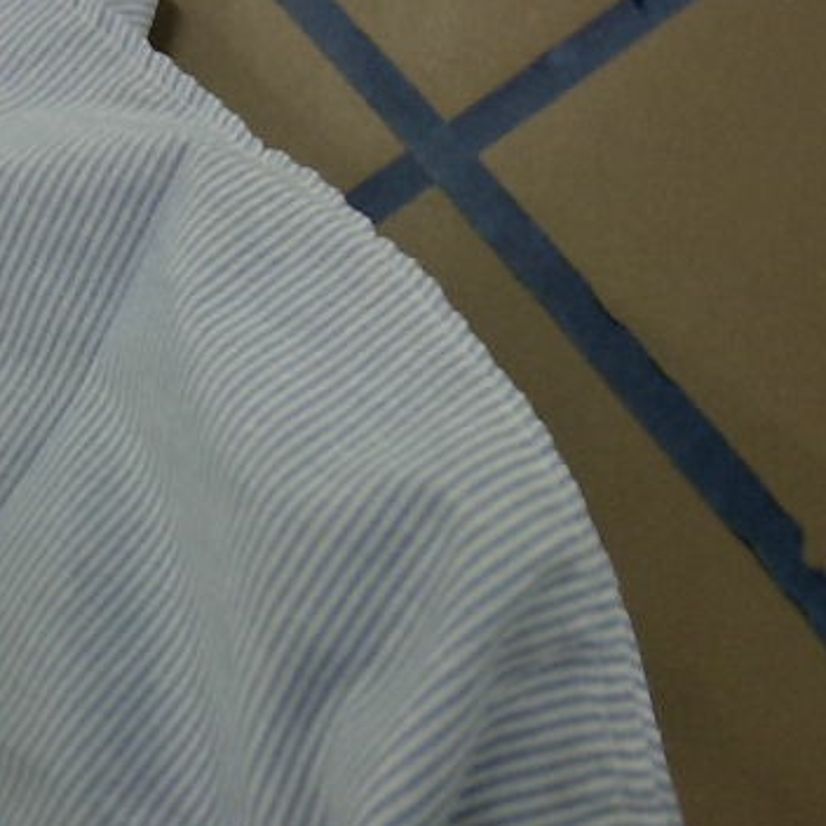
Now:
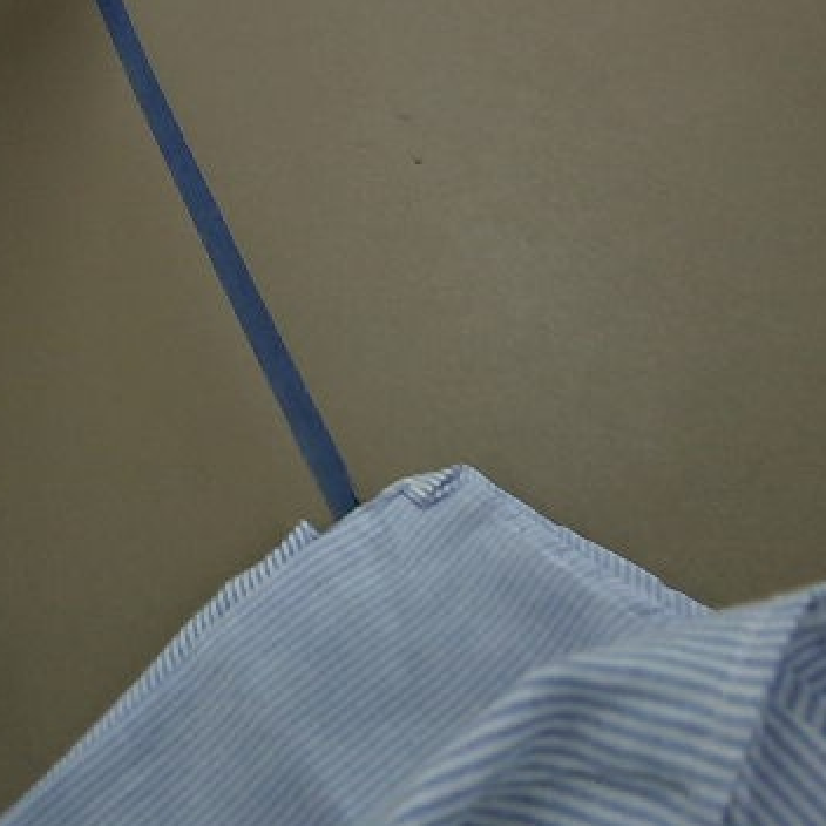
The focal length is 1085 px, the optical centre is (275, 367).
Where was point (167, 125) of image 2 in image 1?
out of view
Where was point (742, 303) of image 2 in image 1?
out of view
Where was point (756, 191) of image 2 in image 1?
out of view
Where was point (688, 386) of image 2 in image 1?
out of view
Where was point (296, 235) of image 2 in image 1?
out of view
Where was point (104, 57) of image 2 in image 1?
out of view
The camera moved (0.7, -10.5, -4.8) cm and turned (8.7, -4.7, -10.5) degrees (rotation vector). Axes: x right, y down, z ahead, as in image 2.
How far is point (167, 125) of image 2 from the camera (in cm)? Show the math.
In image 1: out of view, so can't triangulate
Estimated depth ≈ 40.7 cm
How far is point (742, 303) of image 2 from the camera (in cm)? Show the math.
In image 1: out of view, so can't triangulate
Estimated depth ≈ 31.9 cm
